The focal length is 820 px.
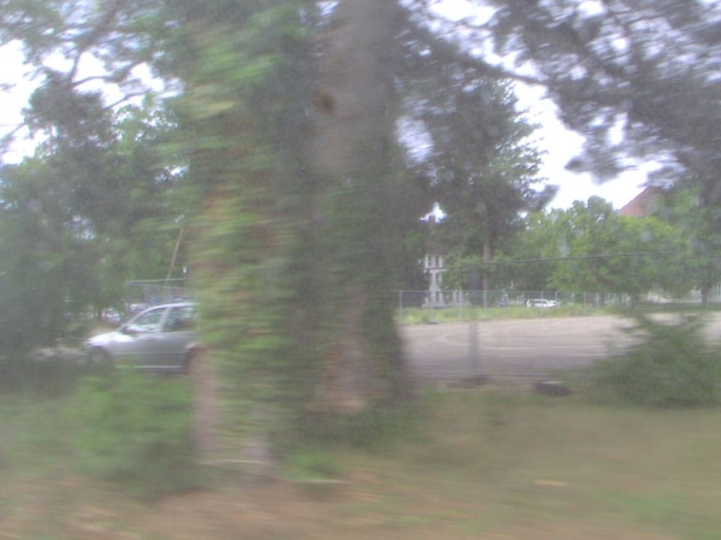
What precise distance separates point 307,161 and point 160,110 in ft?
3.69

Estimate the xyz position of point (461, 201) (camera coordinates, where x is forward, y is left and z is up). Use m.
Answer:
(14.00, -1.75, 1.13)

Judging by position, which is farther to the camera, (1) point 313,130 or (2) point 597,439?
(2) point 597,439

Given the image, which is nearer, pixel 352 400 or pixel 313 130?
pixel 313 130

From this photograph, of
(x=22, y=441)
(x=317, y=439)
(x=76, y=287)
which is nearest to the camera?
(x=317, y=439)

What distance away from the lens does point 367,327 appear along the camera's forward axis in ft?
23.2

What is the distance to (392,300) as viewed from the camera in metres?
7.29

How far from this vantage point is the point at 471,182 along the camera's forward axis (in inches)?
540

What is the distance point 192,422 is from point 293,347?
818 mm

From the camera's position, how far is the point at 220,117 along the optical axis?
4.88m

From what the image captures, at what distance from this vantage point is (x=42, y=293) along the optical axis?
521 inches

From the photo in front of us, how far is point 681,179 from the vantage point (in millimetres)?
13430

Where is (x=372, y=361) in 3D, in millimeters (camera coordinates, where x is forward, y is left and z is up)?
(7066, -113, -770)

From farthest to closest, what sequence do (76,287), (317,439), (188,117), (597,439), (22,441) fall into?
(76,287)
(597,439)
(22,441)
(317,439)
(188,117)

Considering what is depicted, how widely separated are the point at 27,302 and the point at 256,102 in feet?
24.8

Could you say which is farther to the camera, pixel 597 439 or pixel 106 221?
pixel 106 221

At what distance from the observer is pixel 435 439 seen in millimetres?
6409

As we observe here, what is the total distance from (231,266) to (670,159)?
445 inches

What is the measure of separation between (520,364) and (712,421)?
34.1 ft

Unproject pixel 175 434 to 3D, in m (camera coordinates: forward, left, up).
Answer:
(5.07, 1.13, -0.97)

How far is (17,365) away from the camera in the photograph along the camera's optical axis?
12.9 m

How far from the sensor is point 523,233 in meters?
14.9

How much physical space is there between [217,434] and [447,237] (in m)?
11.1
